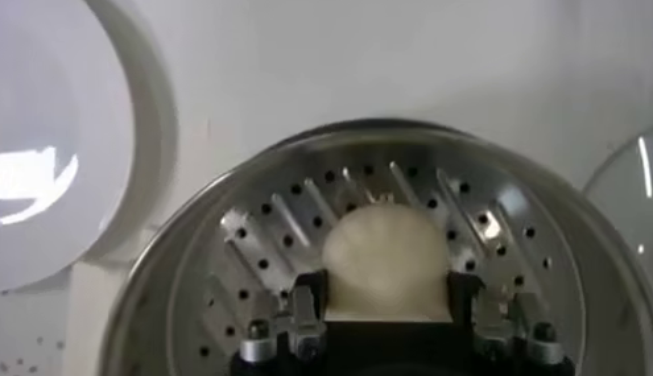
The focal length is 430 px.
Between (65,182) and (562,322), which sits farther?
(65,182)

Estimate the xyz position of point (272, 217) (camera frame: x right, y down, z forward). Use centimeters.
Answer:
(-3.4, 1.9, 28.6)

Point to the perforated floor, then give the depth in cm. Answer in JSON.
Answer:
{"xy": [520, 244], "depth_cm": 27.7}

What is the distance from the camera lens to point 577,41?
1.260 feet

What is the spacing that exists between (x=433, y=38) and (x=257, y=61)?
164 mm

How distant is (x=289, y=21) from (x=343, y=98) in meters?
0.08

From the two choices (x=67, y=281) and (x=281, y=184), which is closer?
(x=281, y=184)

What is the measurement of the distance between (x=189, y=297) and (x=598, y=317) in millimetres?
265

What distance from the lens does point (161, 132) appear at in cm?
41.9

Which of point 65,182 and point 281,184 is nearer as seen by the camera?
point 281,184

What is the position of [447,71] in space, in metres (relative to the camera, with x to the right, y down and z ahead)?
(0.114, -0.109, 0.394)

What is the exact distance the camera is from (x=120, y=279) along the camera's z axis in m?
0.25

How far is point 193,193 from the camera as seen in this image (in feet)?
1.41

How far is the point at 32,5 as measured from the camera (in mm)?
400

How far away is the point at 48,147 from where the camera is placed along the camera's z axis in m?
0.43

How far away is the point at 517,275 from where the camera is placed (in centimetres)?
28.0

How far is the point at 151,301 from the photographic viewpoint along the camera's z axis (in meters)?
0.28

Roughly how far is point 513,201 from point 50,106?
0.41 metres
